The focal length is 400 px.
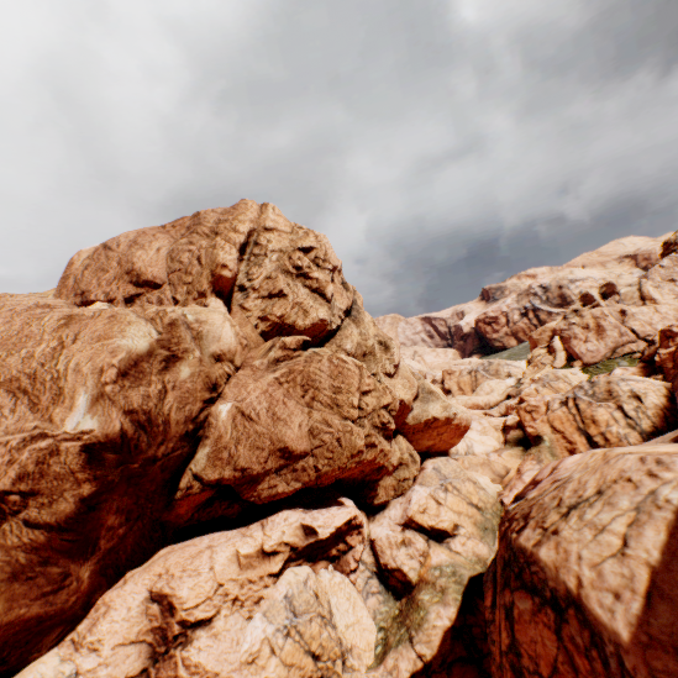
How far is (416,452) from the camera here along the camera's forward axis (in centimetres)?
3411

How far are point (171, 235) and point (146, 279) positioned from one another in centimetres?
517

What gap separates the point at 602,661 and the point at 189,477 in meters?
20.5

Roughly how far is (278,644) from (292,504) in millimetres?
7610

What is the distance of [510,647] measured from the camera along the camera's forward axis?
960 centimetres

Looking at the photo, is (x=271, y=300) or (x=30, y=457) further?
(x=271, y=300)

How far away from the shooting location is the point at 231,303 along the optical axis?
97.4 feet

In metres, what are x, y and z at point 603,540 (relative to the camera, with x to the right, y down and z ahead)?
(5.65, 4.31, 8.09)

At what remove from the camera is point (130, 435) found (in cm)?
1745

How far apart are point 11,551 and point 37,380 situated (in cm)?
636

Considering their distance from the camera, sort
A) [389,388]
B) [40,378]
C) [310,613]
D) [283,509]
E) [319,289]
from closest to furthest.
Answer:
[40,378] < [310,613] < [283,509] < [389,388] < [319,289]

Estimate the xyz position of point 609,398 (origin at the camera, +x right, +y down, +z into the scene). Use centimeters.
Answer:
(2324, 514, 3310)

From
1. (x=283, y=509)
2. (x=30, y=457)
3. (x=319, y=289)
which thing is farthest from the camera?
(x=319, y=289)

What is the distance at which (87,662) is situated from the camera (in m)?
16.6

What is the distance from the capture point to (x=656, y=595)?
261 inches

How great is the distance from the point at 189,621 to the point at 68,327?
1475cm

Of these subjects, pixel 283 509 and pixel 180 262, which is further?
pixel 180 262

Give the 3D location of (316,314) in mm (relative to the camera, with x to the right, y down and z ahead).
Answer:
(-1635, -1770, 29620)

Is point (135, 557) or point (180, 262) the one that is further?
point (180, 262)

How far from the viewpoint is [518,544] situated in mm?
10171

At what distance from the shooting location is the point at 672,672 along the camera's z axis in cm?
578

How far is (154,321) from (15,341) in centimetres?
571

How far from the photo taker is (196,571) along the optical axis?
1968 cm
